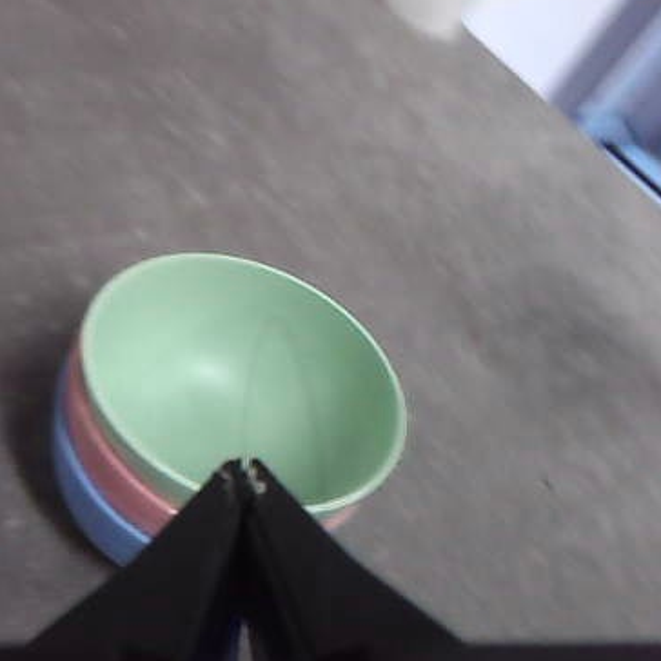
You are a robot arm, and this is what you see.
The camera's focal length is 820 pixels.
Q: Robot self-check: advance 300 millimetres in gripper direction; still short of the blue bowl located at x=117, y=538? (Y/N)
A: N
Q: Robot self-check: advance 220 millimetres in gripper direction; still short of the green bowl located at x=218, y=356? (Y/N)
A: Y
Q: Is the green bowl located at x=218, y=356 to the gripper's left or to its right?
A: left
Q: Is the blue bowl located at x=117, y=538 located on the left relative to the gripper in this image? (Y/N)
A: Y
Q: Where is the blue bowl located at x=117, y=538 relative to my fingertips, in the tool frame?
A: left 52 millimetres, down 134 millimetres, forward 176 millimetres
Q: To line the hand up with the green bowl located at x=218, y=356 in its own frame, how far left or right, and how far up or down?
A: left 13 millimetres, down 105 millimetres
